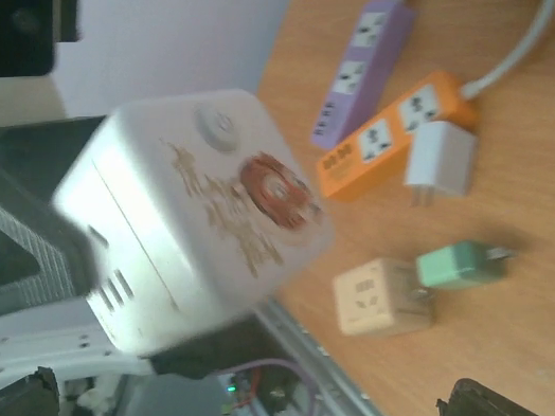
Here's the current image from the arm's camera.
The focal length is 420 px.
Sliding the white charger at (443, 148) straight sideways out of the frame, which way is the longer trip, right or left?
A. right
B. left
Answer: B. left
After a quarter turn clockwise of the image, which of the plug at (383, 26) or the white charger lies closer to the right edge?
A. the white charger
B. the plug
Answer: B. the plug
